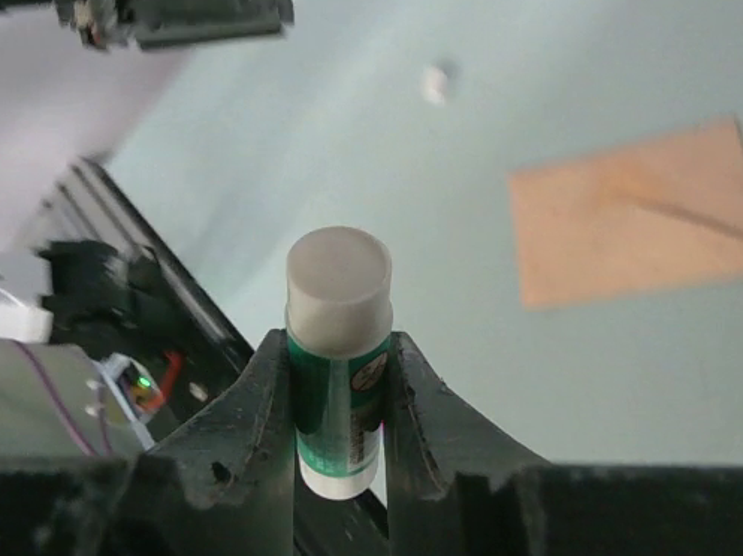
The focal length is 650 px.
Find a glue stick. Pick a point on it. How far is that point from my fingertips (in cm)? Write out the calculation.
Where the fingertips would meet: pixel (341, 341), depth ~ 14.9 cm
Glue stick: pixel (337, 257), depth ~ 10.6 cm
Forward = object depth - fingertip depth = 10.6 - 14.9 = -4.3 cm
Right of the fingertips ~ -0.1 cm
Down from the fingertips ~ -1.9 cm
Total distance = sqrt(forward**2 + right**2 + down**2) = sqrt((-4.3)**2 + (-0.1)**2 + (-1.9)**2) = 4.7 cm
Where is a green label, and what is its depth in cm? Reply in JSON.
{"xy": [337, 384], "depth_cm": 11.6}
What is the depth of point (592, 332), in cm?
43.8
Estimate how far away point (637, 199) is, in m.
0.45
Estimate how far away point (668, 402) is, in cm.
40.2
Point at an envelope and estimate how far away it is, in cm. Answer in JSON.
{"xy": [640, 220], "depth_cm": 44.5}
